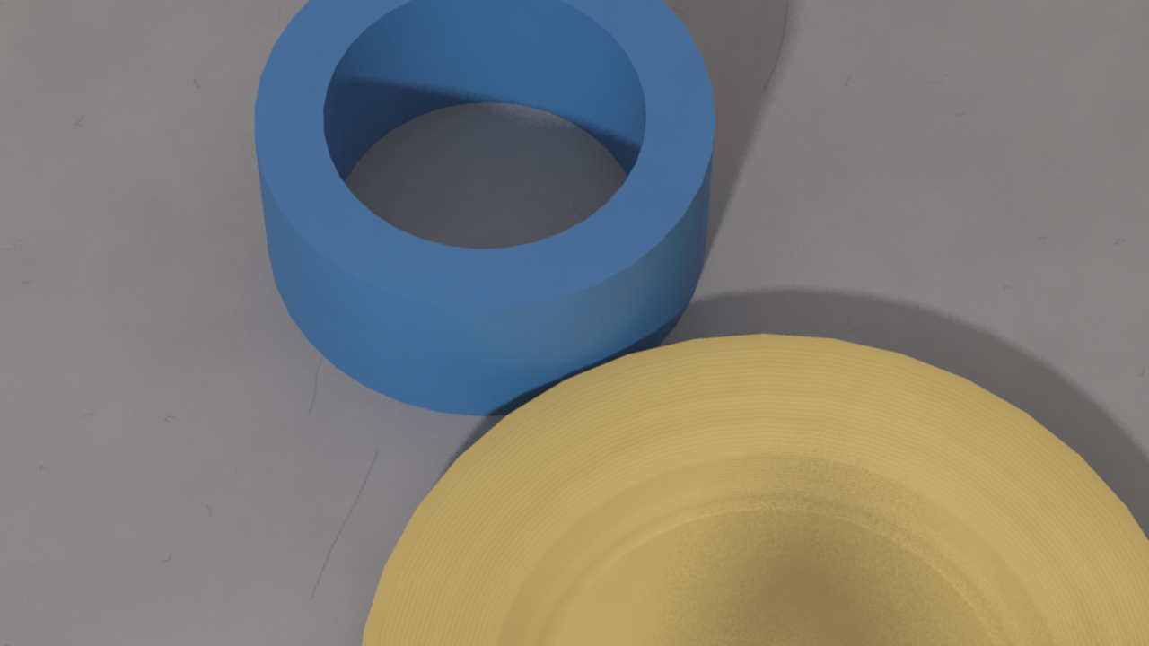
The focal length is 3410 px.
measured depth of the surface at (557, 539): 0.79m
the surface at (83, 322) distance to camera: 0.83m
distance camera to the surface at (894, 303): 0.83m
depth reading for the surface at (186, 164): 0.85m
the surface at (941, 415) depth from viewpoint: 0.80m
